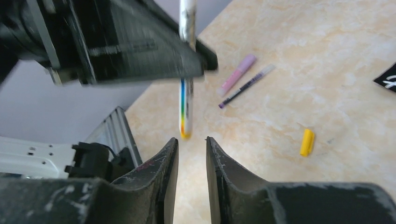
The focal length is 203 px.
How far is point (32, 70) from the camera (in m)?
0.549
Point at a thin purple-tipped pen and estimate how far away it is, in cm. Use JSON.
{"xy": [246, 85], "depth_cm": 43.0}
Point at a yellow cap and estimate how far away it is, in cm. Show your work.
Pixel: (306, 142)
Edge pixels: (305, 156), (310, 129)
Size in pixels = √((310 − 305)² + (156 − 129)²) = 27 px
Real size ≈ 4.3 cm
Distance = focal length × real size / size in pixels = 203 × 4.3 / 27 = 32.3 cm
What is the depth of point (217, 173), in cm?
8.5
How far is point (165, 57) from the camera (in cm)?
12.6
